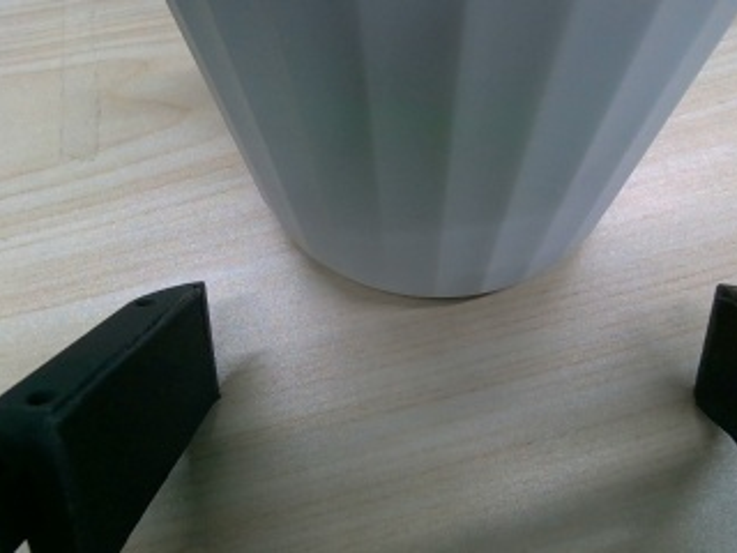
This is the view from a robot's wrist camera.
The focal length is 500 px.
- depth of the mug at [441, 127]
- 5.8 cm
- So how far away from us is pixel [447, 392] in this picture?
- 9.7 cm
- Estimate depth: pixel [95, 58].
- 14.7 cm
- Which sits further from the lens, pixel [84, 65] or pixel [95, 441]?
- pixel [84, 65]
- Which lies at the greater depth: pixel [717, 51] or pixel [510, 429]?
- pixel [717, 51]
- Camera distance of pixel [279, 275]?
- 11.1 cm
- What is the distance between the mug at [441, 127] and pixel [84, 65], measured point to point?
- 13.1 cm
